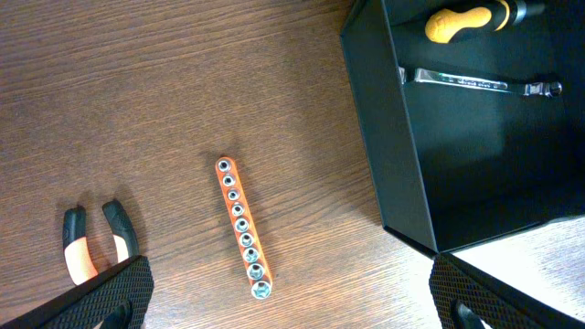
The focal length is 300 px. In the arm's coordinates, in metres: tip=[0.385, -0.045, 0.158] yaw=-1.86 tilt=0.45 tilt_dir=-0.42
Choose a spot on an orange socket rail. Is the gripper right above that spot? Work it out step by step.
Orange socket rail: at (226, 169)
Where the gripper would land: (280, 201)
Error right in the image ~ -0.044 m
Error up in the image ~ 0.029 m
Image right, in the arm's axes = (cos(yaw), sin(yaw)) = (cos(-1.86), sin(-1.86)) = (-0.285, -0.958)
Image up, in the arm's axes = (-sin(yaw), cos(yaw)) = (0.958, -0.285)
Move = error right * image right + error up * image up = -0.044 * (-0.285, -0.958) + 0.029 * (0.958, -0.285) = (0.040, 0.034) m
New position = tip + move = (0.385, -0.045) + (0.040, 0.034) = (0.425, -0.011) m
Length of the move = sqrt(0.040**2 + 0.034**2) = 0.052 m
Lined up (within 0.02 m)? 0.052 >= 0.02, so no
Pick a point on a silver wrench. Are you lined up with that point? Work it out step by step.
Silver wrench: at (549, 90)
Where the gripper would land: (280, 201)
Error right in the image ~ 0.251 m
Error up in the image ~ 0.104 m
Image right, in the arm's axes = (cos(yaw), sin(yaw)) = (cos(-1.86), sin(-1.86)) = (-0.285, -0.958)
Image up, in the arm's axes = (-sin(yaw), cos(yaw)) = (0.958, -0.285)
Move = error right * image right + error up * image up = 0.251 * (-0.285, -0.958) + 0.104 * (0.958, -0.285) = (0.028, -0.270) m
New position = tip + move = (0.385, -0.045) + (0.028, -0.270) = (0.413, -0.315) m
Length of the move = sqrt(0.028**2 + (-0.270)**2) = 0.271 m
Lined up (within 0.02 m)? 0.271 >= 0.02, so no
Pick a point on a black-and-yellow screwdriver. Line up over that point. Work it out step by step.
Black-and-yellow screwdriver: at (473, 18)
Where the gripper would land: (280, 201)
Error right in the image ~ 0.157 m
Error up in the image ~ 0.153 m
Image right, in the arm's axes = (cos(yaw), sin(yaw)) = (cos(-1.86), sin(-1.86)) = (-0.285, -0.958)
Image up, in the arm's axes = (-sin(yaw), cos(yaw)) = (0.958, -0.285)
Move = error right * image right + error up * image up = 0.157 * (-0.285, -0.958) + 0.153 * (0.958, -0.285) = (0.102, -0.194) m
New position = tip + move = (0.385, -0.045) + (0.102, -0.194) = (0.487, -0.239) m
Length of the move = sqrt(0.102**2 + (-0.194)**2) = 0.219 m
Lined up to begin with (within 0.02 m)? 0.219 >= 0.02, so no
